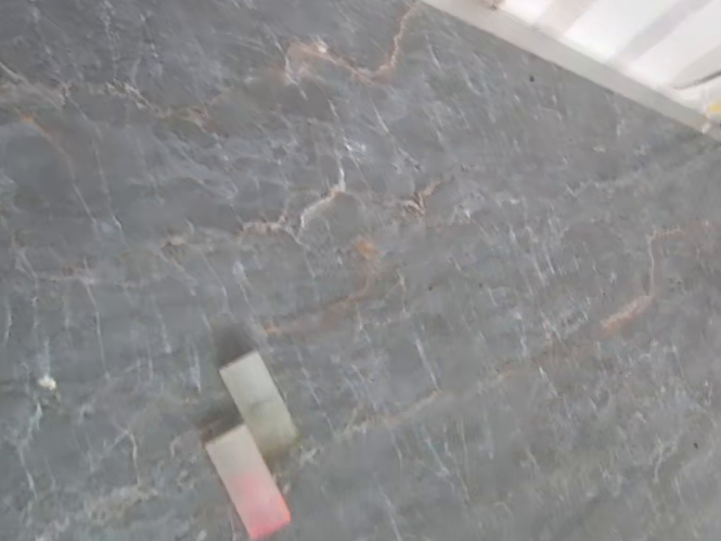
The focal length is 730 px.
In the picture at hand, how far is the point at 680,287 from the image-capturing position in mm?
519

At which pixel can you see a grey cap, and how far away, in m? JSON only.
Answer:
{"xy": [257, 399], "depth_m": 0.268}

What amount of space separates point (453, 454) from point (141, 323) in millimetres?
148

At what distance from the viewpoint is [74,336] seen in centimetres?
25.0

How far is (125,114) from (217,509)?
0.14 meters

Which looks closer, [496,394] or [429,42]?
[496,394]

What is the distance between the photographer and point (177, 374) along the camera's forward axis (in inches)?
10.45

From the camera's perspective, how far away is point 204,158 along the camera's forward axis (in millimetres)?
300

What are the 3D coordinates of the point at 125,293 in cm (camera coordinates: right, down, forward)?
(-7.6, 0.9, 26.4)

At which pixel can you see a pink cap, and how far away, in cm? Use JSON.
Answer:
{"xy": [249, 487], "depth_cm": 25.3}

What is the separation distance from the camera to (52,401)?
0.24 meters

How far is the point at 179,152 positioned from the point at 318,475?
0.13 meters

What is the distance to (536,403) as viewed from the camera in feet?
1.24

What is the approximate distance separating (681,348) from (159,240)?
0.38m

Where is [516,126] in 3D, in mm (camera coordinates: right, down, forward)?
(98, -81, 440)

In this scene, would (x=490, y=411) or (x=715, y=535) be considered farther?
(x=715, y=535)

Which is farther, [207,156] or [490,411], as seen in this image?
[490,411]

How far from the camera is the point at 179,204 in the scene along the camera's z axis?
0.29m

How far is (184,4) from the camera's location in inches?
12.43
